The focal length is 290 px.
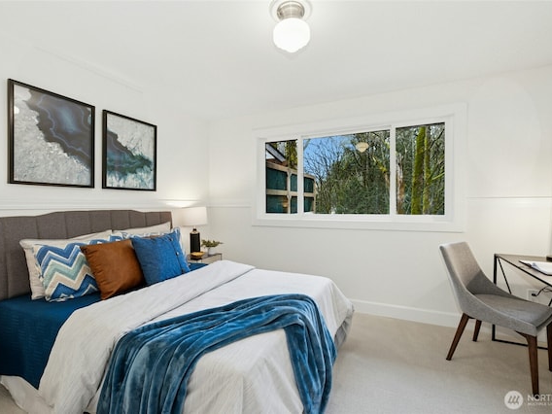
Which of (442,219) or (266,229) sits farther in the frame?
(266,229)

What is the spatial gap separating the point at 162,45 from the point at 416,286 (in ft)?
10.4

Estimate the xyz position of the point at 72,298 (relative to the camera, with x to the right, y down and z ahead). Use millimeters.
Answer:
(-1340, 606, 1932)

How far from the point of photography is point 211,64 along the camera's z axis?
8.32ft

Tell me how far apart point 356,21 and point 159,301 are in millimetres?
2189

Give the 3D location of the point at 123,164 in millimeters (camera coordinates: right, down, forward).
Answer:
(-1517, -423, 2916)

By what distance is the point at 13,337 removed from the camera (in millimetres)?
1793

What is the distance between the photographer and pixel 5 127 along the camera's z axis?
6.84 feet

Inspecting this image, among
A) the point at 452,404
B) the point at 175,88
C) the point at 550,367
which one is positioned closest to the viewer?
the point at 452,404

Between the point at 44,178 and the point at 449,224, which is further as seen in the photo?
the point at 449,224

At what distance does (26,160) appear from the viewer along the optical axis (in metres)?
2.19

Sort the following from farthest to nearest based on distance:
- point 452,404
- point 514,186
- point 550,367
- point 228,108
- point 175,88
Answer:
point 228,108, point 175,88, point 514,186, point 550,367, point 452,404

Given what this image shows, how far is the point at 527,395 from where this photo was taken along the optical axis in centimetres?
178

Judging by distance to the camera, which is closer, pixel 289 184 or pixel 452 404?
pixel 452 404

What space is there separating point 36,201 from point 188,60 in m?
1.64

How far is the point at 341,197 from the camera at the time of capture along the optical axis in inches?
136

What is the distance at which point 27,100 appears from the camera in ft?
7.16

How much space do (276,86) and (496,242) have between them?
2.60m

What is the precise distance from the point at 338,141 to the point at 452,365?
248cm

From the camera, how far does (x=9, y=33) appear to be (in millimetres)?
2095

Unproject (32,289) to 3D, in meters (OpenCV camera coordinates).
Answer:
(-1.61, 0.54, 1.94)

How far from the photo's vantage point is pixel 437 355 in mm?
2267

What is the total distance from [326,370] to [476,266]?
171 centimetres
